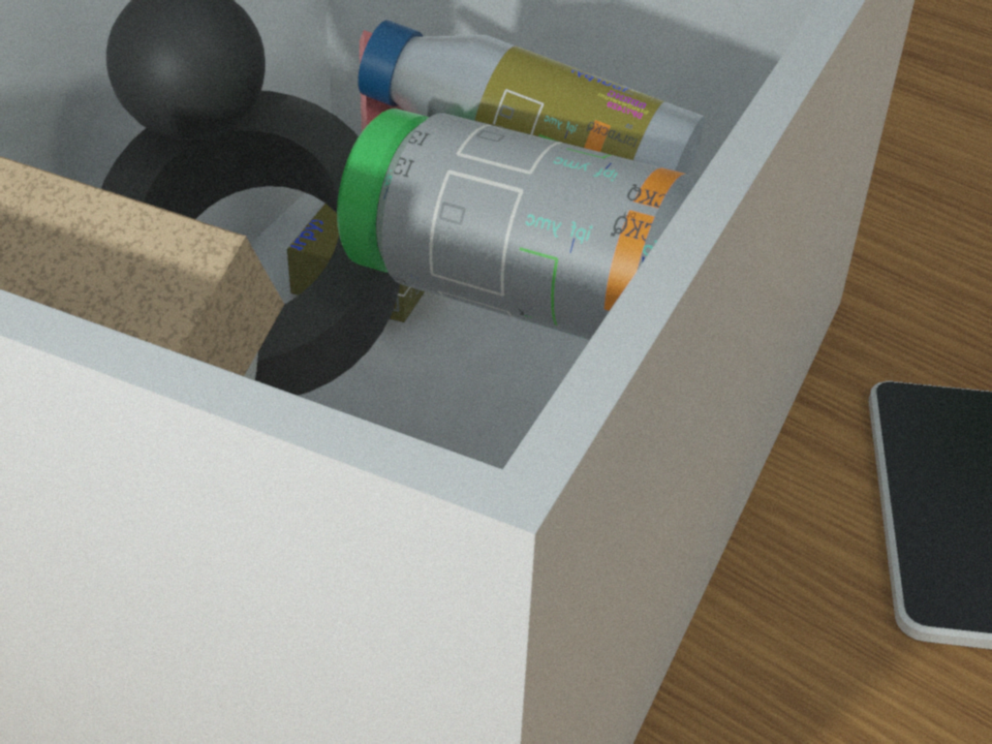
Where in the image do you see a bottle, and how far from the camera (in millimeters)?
(524,95), 492 millimeters

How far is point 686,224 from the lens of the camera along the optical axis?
1.161ft

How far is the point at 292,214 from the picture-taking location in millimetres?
731

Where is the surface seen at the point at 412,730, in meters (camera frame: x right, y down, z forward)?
(-0.021, 0.088, 0.336)

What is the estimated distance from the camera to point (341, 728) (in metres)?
0.35

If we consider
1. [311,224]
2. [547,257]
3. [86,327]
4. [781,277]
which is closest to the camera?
[86,327]

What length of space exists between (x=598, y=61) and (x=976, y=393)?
9.26 inches

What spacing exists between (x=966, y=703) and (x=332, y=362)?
0.884 feet

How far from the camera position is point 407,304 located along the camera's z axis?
0.66 meters

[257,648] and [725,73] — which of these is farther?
[725,73]

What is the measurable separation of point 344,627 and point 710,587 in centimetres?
25.8

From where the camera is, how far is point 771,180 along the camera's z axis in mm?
396

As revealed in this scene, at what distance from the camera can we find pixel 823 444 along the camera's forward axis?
2.009 feet

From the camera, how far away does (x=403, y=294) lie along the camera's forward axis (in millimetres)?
652

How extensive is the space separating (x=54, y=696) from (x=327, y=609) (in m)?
0.14

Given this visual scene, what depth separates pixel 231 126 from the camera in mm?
501

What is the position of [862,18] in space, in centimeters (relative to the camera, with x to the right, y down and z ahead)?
(12.4, -11.9, 46.3)

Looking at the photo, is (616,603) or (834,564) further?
(834,564)
